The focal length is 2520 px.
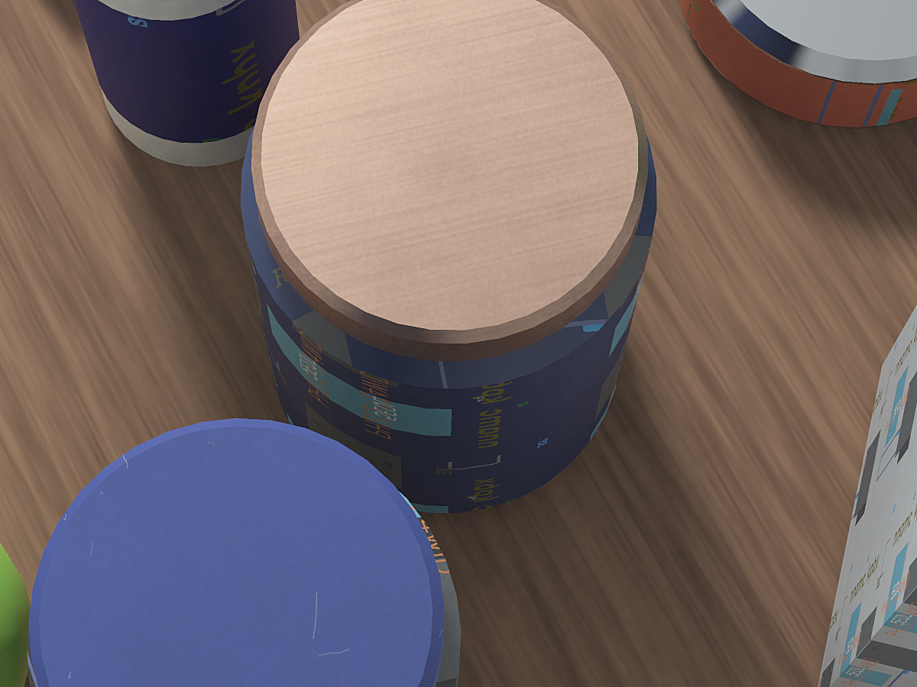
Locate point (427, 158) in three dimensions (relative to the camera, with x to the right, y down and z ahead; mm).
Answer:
(-6, -35, 479)

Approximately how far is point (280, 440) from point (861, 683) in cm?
16.6

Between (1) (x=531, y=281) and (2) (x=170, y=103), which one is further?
(2) (x=170, y=103)

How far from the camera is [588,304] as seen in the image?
18.96 inches

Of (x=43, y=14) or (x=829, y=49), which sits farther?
(x=43, y=14)

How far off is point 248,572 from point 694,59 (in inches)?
9.58

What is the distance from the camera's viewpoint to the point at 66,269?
1.978ft

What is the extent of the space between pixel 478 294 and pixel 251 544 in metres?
0.073

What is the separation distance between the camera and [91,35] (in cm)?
56.3

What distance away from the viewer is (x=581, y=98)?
1.585 ft

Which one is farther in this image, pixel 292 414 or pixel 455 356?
pixel 292 414

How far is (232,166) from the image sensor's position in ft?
2.006

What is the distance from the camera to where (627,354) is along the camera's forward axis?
0.598 m

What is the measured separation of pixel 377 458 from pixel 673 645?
0.282 feet

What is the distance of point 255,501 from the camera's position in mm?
429

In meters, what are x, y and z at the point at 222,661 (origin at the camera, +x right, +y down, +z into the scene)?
(-0.039, 0.053, 0.421)

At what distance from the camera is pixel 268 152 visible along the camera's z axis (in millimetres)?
479
